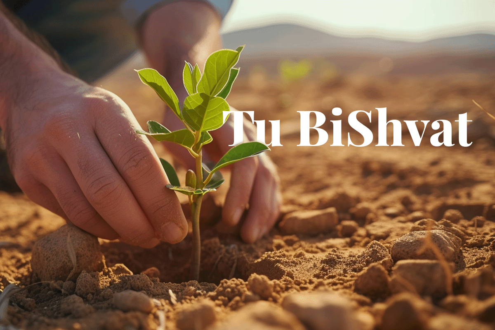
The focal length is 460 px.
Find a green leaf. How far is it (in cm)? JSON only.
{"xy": [240, 153], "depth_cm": 30.7}
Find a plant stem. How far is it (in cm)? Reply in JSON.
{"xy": [196, 216], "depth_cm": 32.3}
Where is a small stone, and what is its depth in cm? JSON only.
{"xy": [60, 257], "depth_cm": 32.7}
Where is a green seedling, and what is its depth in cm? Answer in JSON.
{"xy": [197, 129], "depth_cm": 29.5}
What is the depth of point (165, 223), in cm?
32.8
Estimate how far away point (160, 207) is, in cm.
32.4
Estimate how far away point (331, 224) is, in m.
0.427
